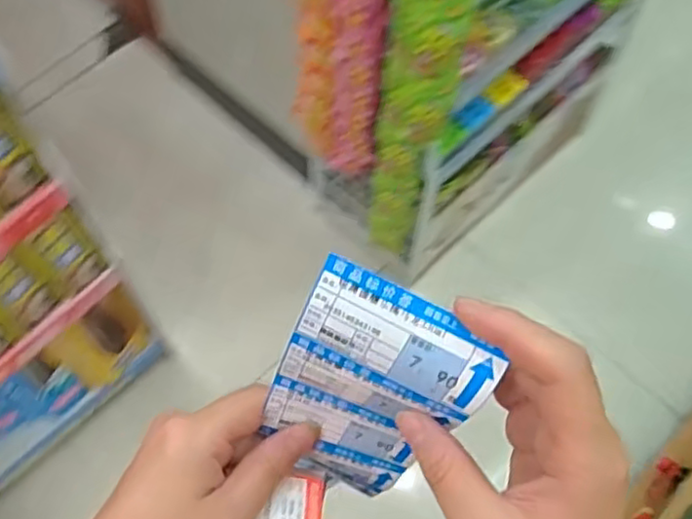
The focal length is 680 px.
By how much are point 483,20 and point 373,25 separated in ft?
0.592

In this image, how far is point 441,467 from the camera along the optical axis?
270 millimetres

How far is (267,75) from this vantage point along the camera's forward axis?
5.837 feet

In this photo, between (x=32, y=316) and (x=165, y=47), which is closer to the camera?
(x=32, y=316)

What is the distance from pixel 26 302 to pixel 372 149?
2.153 feet

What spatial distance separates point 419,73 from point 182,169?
805 millimetres

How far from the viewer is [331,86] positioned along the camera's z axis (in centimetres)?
124.8

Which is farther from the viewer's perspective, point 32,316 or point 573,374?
point 32,316

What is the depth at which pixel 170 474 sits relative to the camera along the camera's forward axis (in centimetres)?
28.6

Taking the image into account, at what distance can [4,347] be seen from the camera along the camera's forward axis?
1.072 meters

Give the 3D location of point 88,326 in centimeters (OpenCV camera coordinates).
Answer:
(-49.9, 13.6, 128.8)

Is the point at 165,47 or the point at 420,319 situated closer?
the point at 420,319

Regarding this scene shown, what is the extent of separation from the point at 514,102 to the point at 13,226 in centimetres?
90.0

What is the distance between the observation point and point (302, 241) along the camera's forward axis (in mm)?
1770

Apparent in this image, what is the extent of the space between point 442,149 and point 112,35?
3.876 feet

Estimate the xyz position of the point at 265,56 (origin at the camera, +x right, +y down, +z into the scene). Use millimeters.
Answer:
(-200, -467, 1765)

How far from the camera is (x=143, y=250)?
161.4 centimetres

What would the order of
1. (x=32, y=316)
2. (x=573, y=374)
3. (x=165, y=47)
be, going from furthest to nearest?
(x=165, y=47), (x=32, y=316), (x=573, y=374)

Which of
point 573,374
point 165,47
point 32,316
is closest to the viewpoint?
point 573,374

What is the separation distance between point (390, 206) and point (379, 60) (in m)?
0.318

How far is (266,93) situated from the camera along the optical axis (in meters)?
1.804

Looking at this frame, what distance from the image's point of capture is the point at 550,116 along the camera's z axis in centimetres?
157.0

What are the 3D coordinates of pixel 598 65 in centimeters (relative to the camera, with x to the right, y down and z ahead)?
(53.5, -39.2, 159.0)
